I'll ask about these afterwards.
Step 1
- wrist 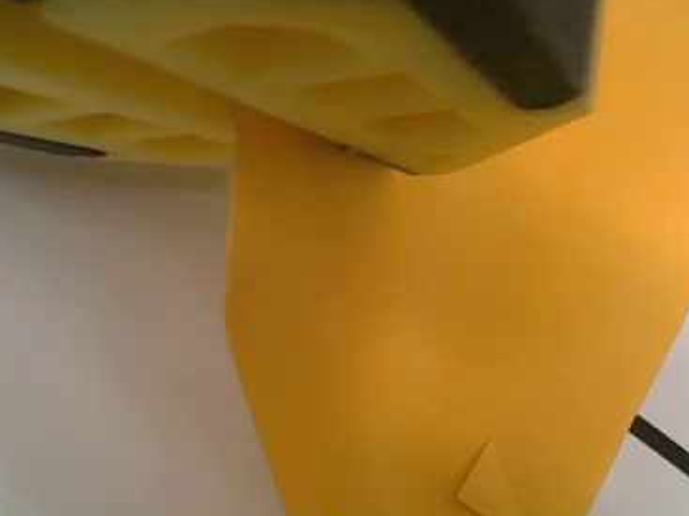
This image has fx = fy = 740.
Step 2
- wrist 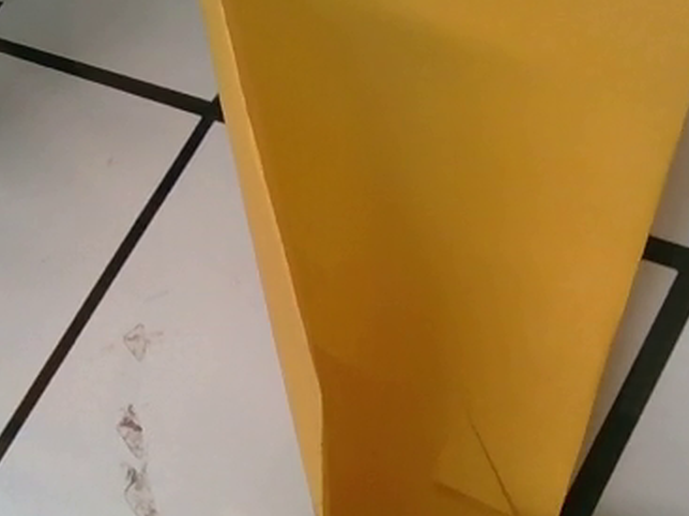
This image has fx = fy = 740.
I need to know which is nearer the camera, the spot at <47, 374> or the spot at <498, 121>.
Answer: spot at <498, 121>
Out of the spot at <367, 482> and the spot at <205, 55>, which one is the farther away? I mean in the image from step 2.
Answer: spot at <205, 55>
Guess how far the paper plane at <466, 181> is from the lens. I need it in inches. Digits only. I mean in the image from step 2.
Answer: 4.9
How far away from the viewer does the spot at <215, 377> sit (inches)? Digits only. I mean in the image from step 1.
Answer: 4.2
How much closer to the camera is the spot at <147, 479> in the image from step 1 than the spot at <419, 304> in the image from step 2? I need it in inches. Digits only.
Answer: 0.9
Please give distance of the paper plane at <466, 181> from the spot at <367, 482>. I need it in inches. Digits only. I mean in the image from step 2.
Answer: 2.0
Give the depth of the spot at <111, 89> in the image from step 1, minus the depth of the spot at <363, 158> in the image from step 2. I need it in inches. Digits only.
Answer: -2.9
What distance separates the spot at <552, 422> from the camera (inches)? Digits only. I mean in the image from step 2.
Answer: 4.2
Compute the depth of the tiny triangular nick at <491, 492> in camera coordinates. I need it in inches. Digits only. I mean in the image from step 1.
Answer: 4.3
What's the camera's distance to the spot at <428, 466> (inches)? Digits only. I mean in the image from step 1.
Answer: 4.4
